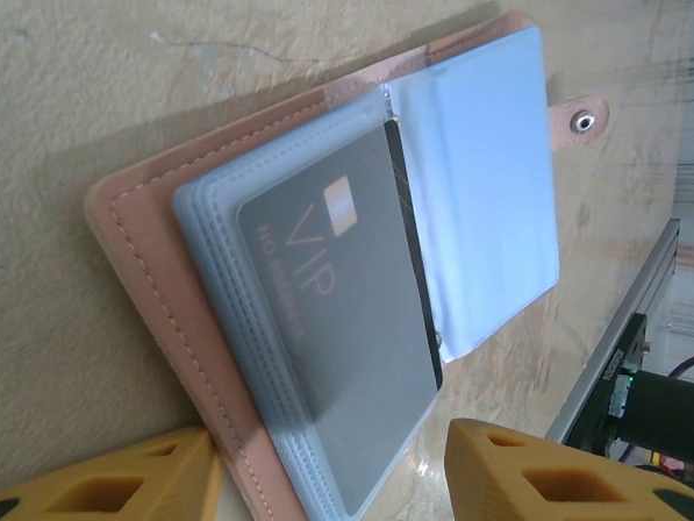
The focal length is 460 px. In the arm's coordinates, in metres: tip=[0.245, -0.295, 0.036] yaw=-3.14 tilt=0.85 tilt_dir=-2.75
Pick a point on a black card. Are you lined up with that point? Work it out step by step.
Black card: at (329, 314)
Where the gripper would land if lowered straight down: (303, 429)
Offset right in the image ≈ 0.007 m
Offset up in the image ≈ 0.024 m
Image right, in the arm's axes = (cos(yaw), sin(yaw)) = (cos(-3.14), sin(-3.14)) = (-1.000, -0.002)
Image up, in the arm's axes = (-sin(yaw), cos(yaw)) = (0.002, -1.000)
Move = offset right × image right + offset up × image up = 0.007 × (-1.000, -0.002) + 0.024 × (0.002, -1.000) = (-0.007, -0.024) m
Target = tip + move = (0.245, -0.295) + (-0.007, -0.024) = (0.238, -0.319) m
Length of the move = √((-0.007)² + (-0.024)²) = 0.025 m
Lined up (within 0.02 m)? 0.025 ≥ 0.02, so no
